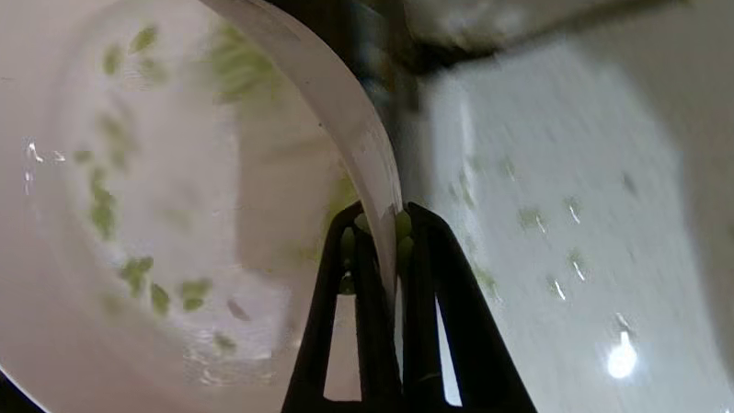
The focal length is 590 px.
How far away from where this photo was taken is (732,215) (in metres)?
0.37

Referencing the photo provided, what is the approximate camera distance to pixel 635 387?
0.39 m

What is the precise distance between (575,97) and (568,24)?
45mm

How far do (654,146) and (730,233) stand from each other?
0.07 metres

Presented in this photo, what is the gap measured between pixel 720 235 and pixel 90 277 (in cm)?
35.5

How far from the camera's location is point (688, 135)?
0.37 meters

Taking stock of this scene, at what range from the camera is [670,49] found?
1.216 ft

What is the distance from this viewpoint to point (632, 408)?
0.39 m

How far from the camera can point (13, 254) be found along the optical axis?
0.17m

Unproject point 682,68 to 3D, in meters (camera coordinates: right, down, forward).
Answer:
(0.188, -0.082, 0.369)

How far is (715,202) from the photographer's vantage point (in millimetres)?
369

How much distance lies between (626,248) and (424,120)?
0.16 meters

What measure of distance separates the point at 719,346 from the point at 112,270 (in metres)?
0.36

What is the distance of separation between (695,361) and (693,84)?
17.1 centimetres

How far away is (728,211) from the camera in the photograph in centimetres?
36.7

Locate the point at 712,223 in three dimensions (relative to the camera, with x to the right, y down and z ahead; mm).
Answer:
(209, 11, 370)

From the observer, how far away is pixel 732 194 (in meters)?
0.36

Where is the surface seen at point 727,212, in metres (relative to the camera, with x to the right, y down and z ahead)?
(0.215, 0.004, 0.367)
